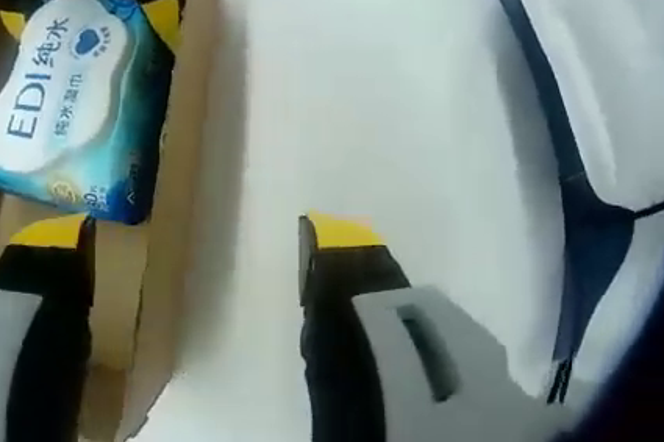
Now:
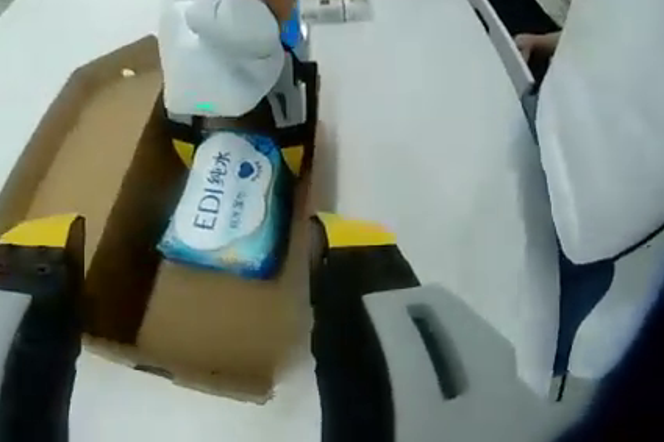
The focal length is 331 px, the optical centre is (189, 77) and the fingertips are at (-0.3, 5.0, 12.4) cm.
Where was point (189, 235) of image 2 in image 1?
[3, 148]
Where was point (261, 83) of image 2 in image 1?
out of view
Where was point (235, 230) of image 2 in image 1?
[63, 136]
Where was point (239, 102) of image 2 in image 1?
out of view
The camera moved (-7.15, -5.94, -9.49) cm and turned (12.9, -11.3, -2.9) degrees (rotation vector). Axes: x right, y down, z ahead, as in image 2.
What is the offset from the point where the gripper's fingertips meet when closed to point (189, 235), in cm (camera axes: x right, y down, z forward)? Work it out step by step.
Match in image 1: (3, 148)
Lens distortion: too large to triangulate
Depth ≈ 24.7 cm
Right of the camera ≈ 0.0 cm
Down from the camera ≈ 12.7 cm
From the fingertips = (right, down, depth) - fingertips = (0.0, 12.7, 24.7) - (-0.3, 5.0, 12.4) = (0.3, 7.7, 12.3) cm
Would closing now pinch that exact spot? no
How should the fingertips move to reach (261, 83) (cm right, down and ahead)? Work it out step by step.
Match in image 1: out of view, so can't triangulate
Depth ≈ 19.2 cm
Right of the camera = (x - centre x) × depth / focal length = (261 - 189) × 19.2 / 331 = 4.2 cm
Down from the camera = (y - centre y) × depth / focal length = (83 - 77) × 19.2 / 331 = 0.3 cm
From the fingertips = (right, down, depth) - fingertips = (4.2, 0.3, 19.2) - (-0.3, 5.0, 12.4) = (4.5, -4.7, 6.8) cm
Would closing now pinch that exact spot? no
